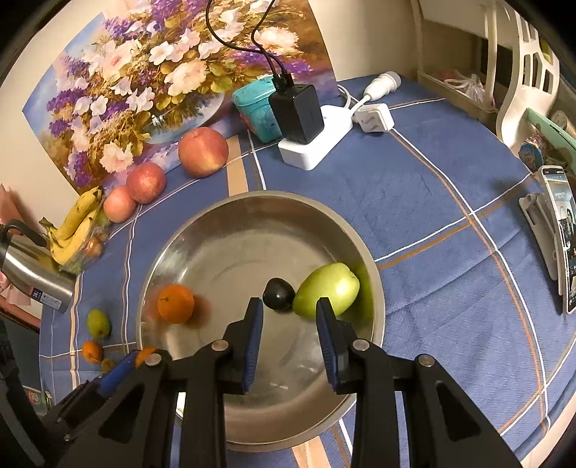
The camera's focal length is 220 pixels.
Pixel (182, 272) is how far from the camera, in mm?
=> 228 mm
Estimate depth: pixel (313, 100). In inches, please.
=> 8.0 in
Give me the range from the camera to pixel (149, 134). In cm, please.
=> 30.4 cm
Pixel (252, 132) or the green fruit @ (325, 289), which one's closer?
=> the green fruit @ (325, 289)
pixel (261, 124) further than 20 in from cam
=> no
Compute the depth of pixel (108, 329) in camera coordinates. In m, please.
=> 0.222 m
